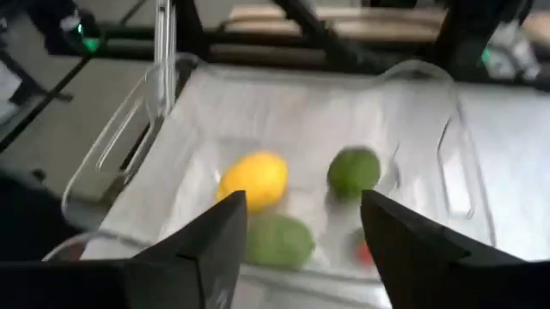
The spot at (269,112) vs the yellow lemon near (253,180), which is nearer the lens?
yellow lemon near (253,180)
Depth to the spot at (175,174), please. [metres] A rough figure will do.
0.31
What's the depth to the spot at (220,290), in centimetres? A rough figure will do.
7
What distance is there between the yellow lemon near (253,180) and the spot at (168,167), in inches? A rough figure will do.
5
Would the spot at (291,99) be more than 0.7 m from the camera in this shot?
Nope.
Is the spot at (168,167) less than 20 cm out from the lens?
Nope.
